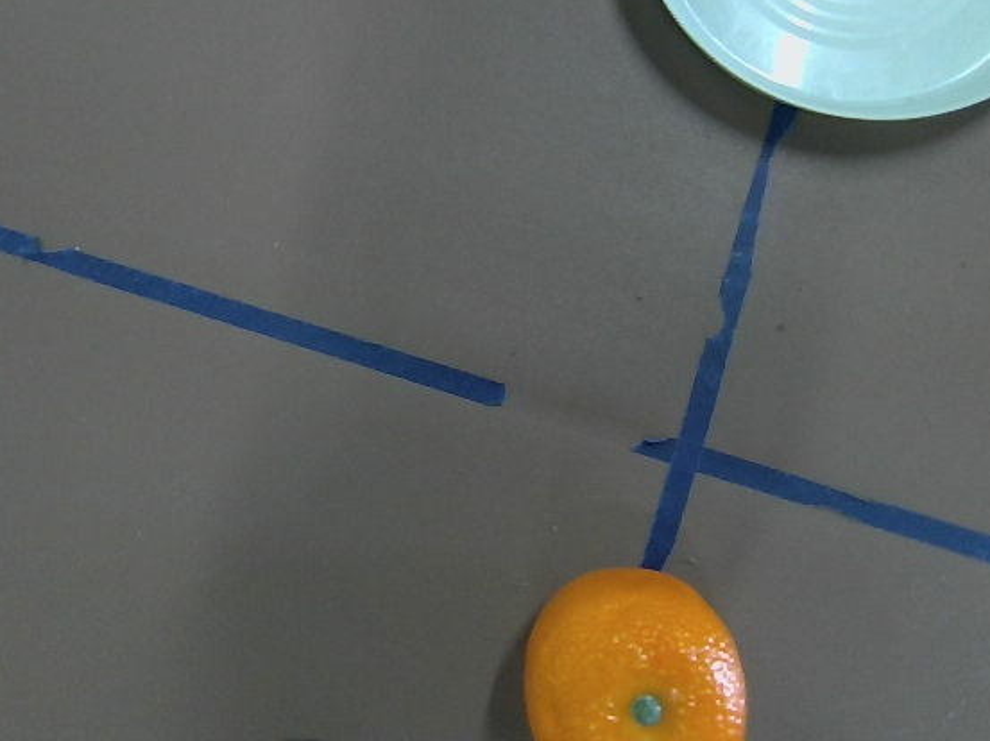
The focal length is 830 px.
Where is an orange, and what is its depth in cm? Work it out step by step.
Pixel: (631, 655)
Edge pixels: (527, 655), (736, 655)
Span in the image = 736 - 527 = 209 px
Physical span ≈ 6.5 cm
Depth = focal length × physical span / span in the image = 830 × 6.5 / 209 = 25.8 cm
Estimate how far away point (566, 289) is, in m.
0.30
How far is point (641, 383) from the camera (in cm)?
30.0
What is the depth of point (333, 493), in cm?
29.8
